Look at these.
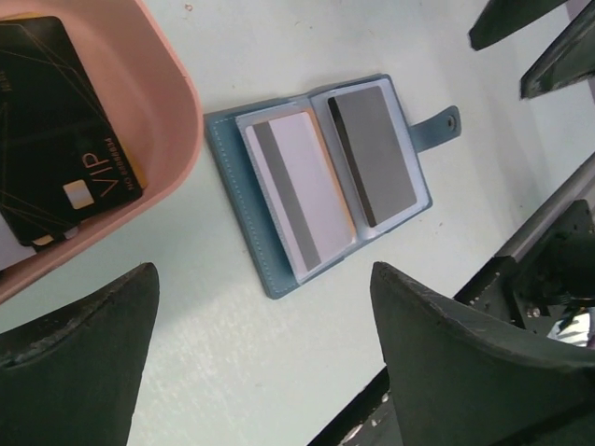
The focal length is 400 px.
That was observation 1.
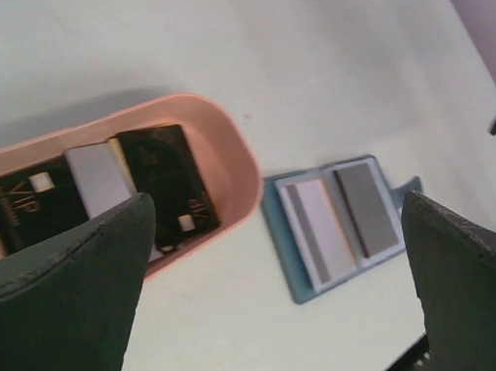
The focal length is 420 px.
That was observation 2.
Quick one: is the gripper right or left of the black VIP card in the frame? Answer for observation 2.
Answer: right
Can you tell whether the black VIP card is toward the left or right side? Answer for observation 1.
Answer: left
